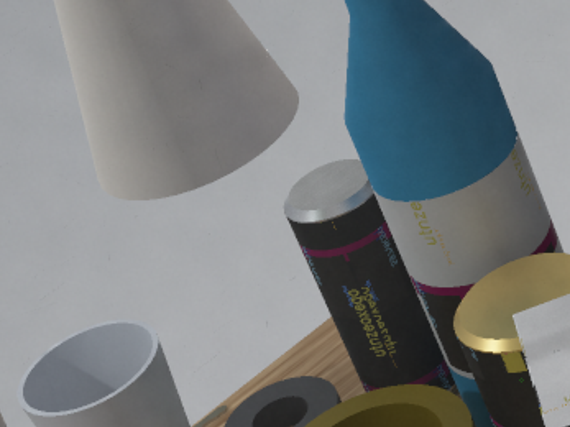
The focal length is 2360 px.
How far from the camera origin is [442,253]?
1136 millimetres

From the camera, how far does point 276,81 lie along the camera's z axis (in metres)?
0.83

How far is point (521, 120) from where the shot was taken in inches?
116.53

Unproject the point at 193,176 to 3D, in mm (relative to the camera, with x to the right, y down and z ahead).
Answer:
(-32, -13, 816)

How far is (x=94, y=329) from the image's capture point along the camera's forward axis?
1218 millimetres

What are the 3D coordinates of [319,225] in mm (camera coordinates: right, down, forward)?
(17, 6, 1186)

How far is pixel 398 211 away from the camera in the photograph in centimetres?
113.3

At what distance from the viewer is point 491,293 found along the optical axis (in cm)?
110.6

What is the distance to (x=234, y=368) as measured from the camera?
107.34 inches

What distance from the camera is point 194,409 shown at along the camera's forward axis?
2.69 metres

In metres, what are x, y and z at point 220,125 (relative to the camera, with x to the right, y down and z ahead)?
(-0.022, -0.030, 0.813)

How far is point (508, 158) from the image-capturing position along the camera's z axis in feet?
3.69
